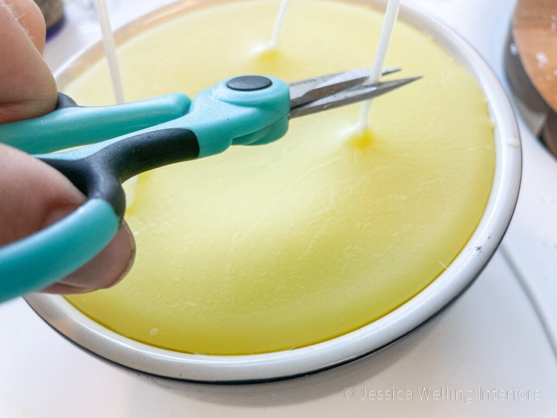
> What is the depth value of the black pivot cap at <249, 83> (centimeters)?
20.2
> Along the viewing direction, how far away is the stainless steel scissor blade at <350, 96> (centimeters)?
21.0
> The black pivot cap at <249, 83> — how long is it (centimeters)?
1.4
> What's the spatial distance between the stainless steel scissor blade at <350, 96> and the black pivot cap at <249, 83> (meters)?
0.031
